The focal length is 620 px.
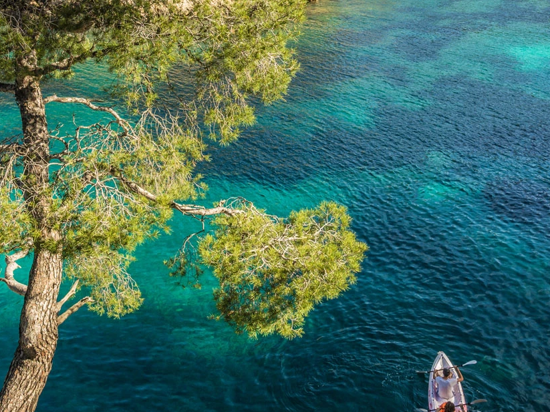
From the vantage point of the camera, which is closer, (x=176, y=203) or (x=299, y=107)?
(x=176, y=203)

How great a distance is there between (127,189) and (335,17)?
170 feet

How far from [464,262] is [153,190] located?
16.4 m

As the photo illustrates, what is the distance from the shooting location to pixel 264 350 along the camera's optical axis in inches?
848

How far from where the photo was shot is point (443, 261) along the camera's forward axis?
26441mm

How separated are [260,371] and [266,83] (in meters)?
10.7

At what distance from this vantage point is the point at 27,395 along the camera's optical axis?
13092mm

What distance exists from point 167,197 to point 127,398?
916cm

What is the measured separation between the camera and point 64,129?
35223 millimetres

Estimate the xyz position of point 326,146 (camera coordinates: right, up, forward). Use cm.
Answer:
(283, 339, 3515)

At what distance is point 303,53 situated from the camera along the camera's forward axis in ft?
165

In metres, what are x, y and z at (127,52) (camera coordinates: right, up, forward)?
(-2.98, 3.11, 12.27)

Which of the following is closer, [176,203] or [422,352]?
[176,203]

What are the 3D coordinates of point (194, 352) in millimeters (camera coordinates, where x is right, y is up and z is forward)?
(-2773, -4917, 21236)

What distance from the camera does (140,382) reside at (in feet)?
65.0

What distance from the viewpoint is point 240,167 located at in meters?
32.0

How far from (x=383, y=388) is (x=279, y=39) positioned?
12192mm

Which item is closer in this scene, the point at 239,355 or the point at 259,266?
the point at 259,266

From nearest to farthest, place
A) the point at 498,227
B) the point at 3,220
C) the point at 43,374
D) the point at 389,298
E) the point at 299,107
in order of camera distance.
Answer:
1. the point at 3,220
2. the point at 43,374
3. the point at 389,298
4. the point at 498,227
5. the point at 299,107

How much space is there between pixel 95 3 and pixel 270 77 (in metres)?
4.06

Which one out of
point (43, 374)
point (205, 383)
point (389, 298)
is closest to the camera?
point (43, 374)

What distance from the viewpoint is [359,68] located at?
157 feet

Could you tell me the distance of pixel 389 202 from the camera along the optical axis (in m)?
30.4
